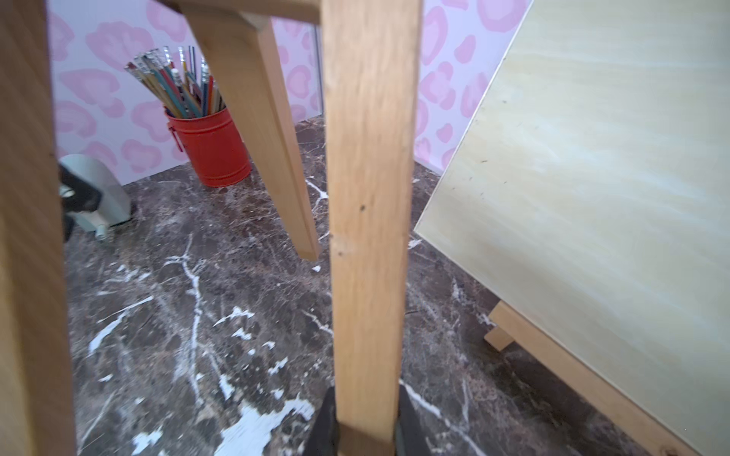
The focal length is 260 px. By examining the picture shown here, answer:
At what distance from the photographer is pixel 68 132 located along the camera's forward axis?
438 millimetres

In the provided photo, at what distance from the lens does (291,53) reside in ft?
1.967

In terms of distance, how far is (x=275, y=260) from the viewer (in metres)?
0.351

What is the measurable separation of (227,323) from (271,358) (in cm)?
6.9

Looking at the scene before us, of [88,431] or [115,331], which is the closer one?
[88,431]

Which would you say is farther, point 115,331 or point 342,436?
point 115,331

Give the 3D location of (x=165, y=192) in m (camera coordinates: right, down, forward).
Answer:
(-0.343, -0.060, 0.445)

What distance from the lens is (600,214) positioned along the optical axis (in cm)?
20.5

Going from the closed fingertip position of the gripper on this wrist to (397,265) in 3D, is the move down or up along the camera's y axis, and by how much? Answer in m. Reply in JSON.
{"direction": "up", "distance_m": 0.044}

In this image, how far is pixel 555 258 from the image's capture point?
0.743 ft

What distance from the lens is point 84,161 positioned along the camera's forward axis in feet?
1.161

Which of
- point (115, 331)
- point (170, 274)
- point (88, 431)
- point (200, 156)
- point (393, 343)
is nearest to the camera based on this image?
point (393, 343)

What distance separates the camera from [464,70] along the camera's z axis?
40.8cm

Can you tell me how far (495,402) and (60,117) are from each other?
2.408ft

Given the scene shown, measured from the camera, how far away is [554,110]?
0.725ft

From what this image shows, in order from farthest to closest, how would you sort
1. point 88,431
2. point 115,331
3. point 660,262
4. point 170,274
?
point 170,274 > point 115,331 > point 88,431 > point 660,262

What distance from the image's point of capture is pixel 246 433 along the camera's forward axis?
0.747 ft

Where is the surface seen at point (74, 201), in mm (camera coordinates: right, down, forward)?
(-206, -18, 182)

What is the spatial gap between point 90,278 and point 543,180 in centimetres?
53.3

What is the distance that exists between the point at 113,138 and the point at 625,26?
72.2 centimetres

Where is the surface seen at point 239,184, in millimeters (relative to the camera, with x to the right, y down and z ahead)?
(-220, -74, 460)

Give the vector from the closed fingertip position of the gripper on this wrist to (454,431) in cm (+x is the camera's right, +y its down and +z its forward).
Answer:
(7.9, 11.9, 13.5)

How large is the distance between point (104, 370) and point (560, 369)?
43.3 cm

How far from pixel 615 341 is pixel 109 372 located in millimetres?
465

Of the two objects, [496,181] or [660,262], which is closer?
[660,262]

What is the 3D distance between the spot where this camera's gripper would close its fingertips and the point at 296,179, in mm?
83

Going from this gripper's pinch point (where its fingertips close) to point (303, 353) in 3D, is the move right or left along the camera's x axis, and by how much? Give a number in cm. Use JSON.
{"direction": "left", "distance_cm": 6.7}
